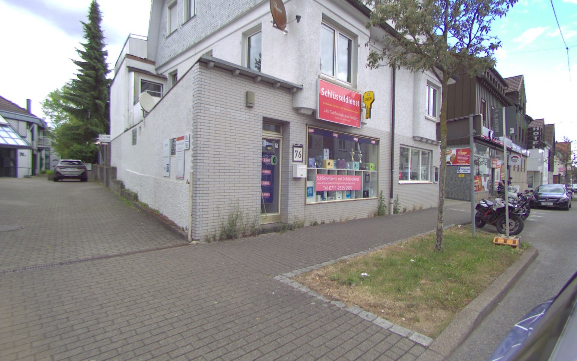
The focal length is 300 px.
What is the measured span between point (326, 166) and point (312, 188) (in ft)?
3.08

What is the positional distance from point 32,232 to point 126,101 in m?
8.36

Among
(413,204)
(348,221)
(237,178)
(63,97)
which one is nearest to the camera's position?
(237,178)

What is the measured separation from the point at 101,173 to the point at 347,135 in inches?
668

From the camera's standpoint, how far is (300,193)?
307 inches

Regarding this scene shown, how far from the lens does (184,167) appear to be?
249 inches

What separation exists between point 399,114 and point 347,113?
408cm

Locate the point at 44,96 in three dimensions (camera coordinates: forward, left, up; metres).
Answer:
(43.24, 34.89, 11.28)

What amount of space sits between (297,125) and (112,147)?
13323 millimetres

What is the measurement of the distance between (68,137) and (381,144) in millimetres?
20181

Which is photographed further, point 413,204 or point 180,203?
point 413,204

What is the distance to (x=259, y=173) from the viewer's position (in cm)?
681

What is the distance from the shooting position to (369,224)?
27.8ft

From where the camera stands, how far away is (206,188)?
589 cm

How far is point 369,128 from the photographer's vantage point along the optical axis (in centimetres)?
1009

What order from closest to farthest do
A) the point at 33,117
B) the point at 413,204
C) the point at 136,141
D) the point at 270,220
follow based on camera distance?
the point at 270,220
the point at 136,141
the point at 413,204
the point at 33,117

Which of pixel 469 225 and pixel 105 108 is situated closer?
pixel 469 225

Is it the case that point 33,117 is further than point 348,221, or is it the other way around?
point 33,117

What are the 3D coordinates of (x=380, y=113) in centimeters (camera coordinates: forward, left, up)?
(1057, -339, 218)

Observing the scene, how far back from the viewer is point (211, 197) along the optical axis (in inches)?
235

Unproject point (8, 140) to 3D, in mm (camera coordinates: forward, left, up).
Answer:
(23356, 21634, 2709)

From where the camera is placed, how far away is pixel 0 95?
3204 centimetres

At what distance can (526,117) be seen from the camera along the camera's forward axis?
31.4 meters
